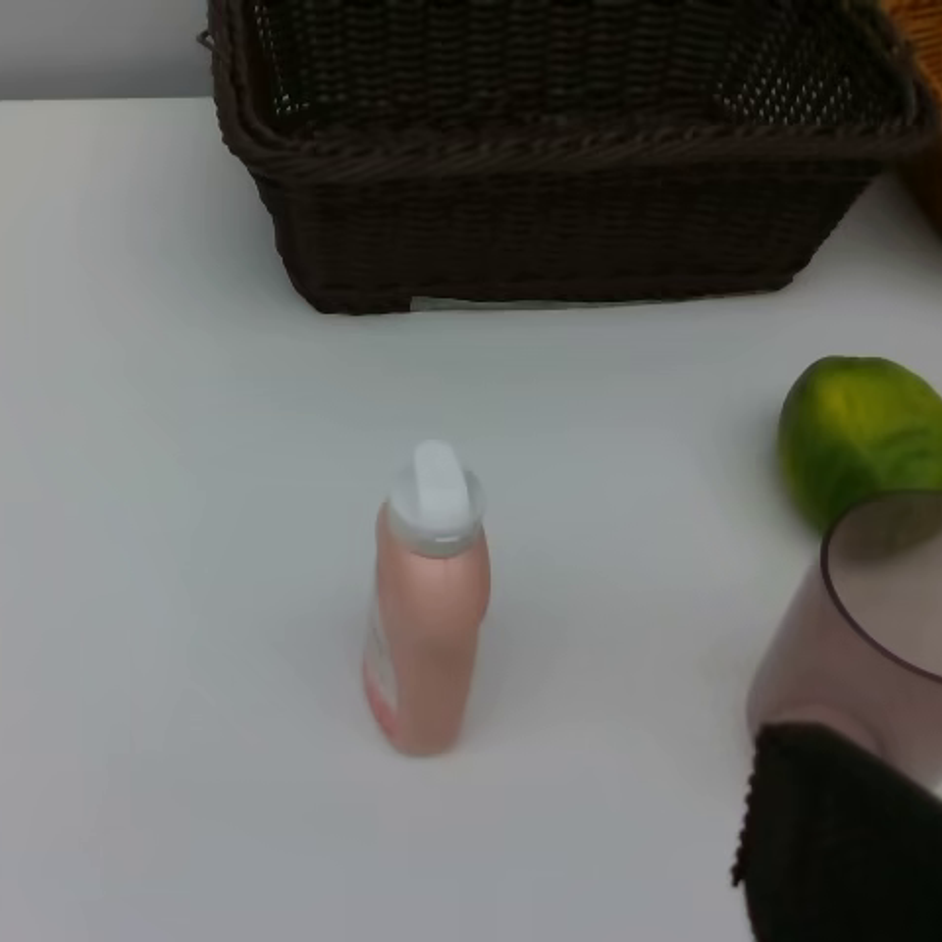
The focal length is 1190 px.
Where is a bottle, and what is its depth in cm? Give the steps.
Position in the image: (432, 628)
Edge pixels: (373, 593), (487, 605)
Span in the image = √((487 - 373)² + (605 - 593)²) = 115 px
Physical span ≈ 3.5 cm
Distance from the camera = focal length × physical span / span in the image = 1190 × 3.5 / 115 = 36.2 cm
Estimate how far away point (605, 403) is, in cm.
50.9
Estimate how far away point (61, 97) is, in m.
0.664
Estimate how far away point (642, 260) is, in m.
0.517
